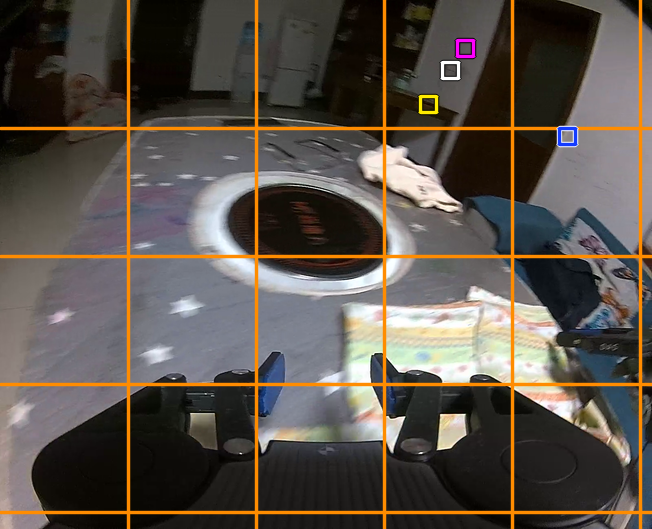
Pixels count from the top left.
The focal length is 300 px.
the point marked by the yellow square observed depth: 1.94 meters.
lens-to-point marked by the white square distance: 1.99 meters.
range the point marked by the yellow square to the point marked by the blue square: 1.09 meters.
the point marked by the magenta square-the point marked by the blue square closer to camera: The point marked by the blue square.
